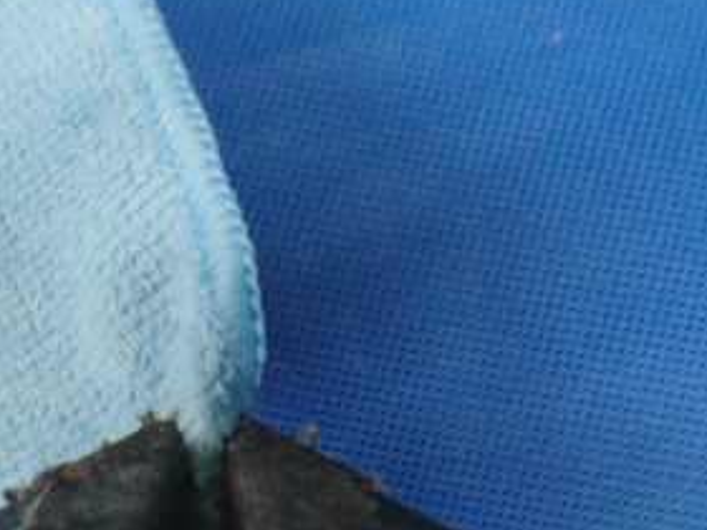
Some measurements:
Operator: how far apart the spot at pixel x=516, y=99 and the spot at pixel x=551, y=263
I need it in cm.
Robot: 2.2 cm
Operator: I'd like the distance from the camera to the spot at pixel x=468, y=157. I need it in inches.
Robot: 8.3 in
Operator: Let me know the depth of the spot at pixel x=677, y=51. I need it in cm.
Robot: 21.6 cm
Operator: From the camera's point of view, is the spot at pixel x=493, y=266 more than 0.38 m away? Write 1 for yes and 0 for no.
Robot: 0
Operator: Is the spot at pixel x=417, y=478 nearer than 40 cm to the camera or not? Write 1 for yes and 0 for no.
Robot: 1
